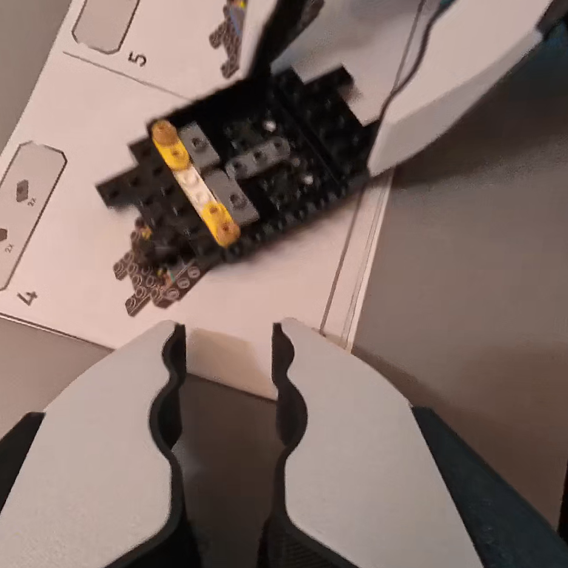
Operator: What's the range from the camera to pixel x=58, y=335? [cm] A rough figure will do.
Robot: 15 cm
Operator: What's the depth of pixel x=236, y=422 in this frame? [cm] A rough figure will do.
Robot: 15 cm
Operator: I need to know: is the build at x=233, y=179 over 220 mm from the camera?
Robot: no
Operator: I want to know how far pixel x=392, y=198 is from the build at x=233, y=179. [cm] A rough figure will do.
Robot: 6 cm
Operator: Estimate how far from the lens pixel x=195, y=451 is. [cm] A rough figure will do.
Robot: 14 cm
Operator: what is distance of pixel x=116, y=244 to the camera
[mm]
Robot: 160 mm
